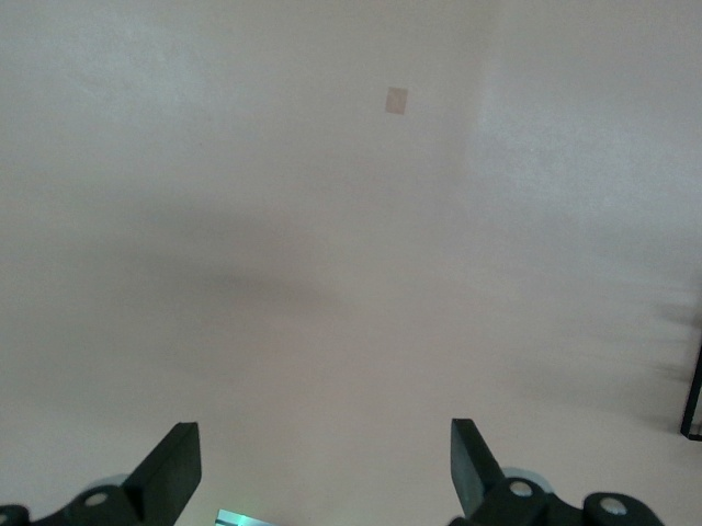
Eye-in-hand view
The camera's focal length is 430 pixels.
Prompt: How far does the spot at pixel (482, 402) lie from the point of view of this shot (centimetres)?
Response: About 58.5 centimeters from the camera.

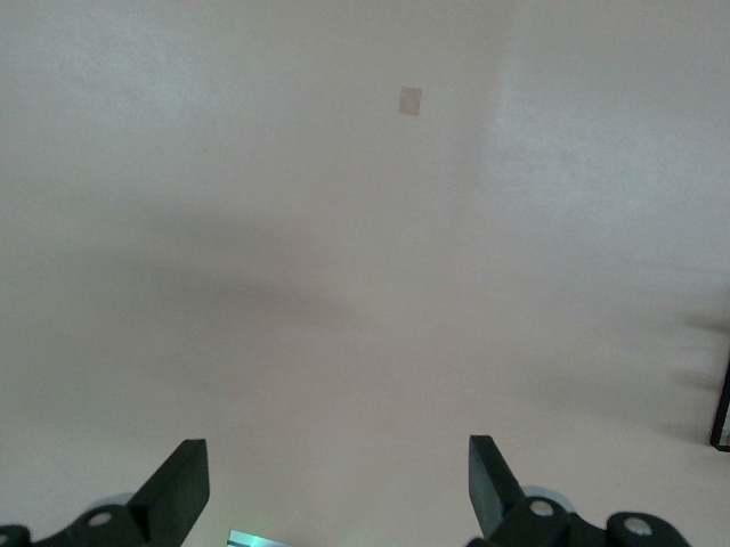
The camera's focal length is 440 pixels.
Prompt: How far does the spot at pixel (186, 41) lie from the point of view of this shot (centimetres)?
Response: About 50.8 centimeters from the camera.

